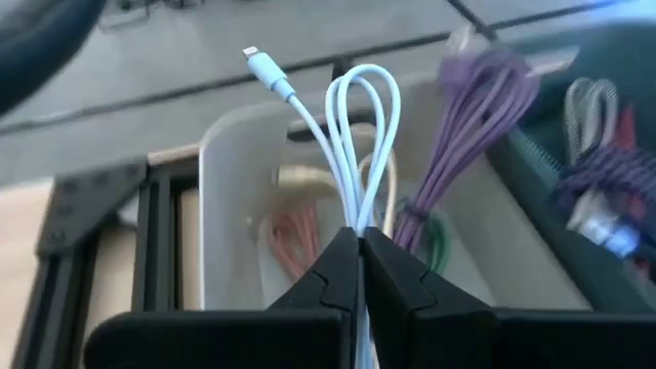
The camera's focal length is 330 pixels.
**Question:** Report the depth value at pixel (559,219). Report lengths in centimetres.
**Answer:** 13.1

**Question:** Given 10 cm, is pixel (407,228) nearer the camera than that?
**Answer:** No

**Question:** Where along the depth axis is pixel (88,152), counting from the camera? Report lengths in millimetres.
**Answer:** 1520

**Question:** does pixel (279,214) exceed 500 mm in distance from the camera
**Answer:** No

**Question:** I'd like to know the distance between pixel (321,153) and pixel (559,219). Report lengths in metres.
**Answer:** 0.123

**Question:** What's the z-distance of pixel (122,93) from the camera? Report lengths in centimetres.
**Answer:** 177.0

